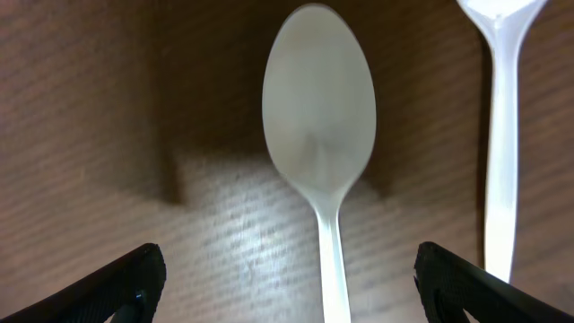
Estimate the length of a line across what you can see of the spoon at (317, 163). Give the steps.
Actual size ≈ 3.4 cm
Edge pixels: (274, 163), (366, 163)
Size in pixels = 366 − 274 = 92 px
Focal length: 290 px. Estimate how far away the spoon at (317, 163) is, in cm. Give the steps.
Distance = focal length × actual size / size in pixels = 290 × 3.4 / 92 = 10.7 cm
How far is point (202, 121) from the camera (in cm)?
10.6
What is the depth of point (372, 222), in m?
0.116
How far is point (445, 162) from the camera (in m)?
0.109
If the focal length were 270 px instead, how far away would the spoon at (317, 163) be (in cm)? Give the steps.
Distance = focal length × actual size / size in pixels = 270 × 3.4 / 92 = 10.0 cm
